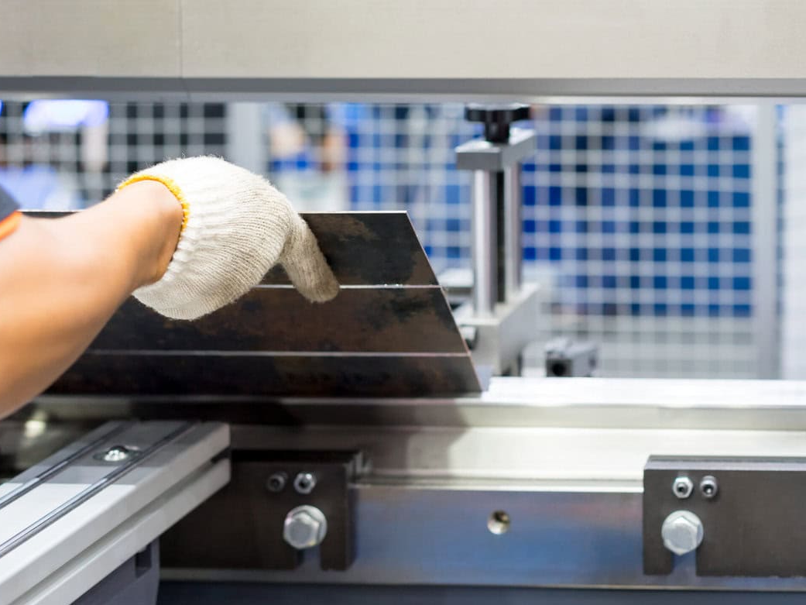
distance from camera to the white knit glove?

around 1.08 m

Please tell me the depth of the rusty metal sheet @ (297, 332) as seen from the camera.

around 1.25 m

Which one is closer up, the black mounting plate @ (780, 515) or the vertical steel post @ (485, 243)?

the black mounting plate

Estimate the camera's range to the spot at (250, 308).

around 1.23 m

How far back from the lens is the metal tool holder?

around 1.48 m

Please tell me the depth of the spot at (579, 9) as seen from the camera.

around 1.21 m

